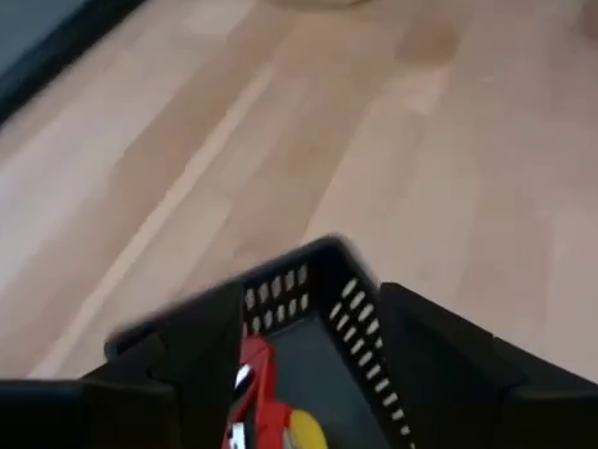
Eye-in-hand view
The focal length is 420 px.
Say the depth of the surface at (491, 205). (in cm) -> Looks like 27.5 cm.
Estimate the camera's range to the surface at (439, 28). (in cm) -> Roughly 38.4 cm.
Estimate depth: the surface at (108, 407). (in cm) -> Estimated at 3.7 cm.
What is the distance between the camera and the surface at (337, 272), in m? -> 0.191 m, roughly.
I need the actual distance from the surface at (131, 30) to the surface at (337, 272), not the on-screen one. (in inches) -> They're about 12.1 in apart.
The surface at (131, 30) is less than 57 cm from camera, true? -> Yes
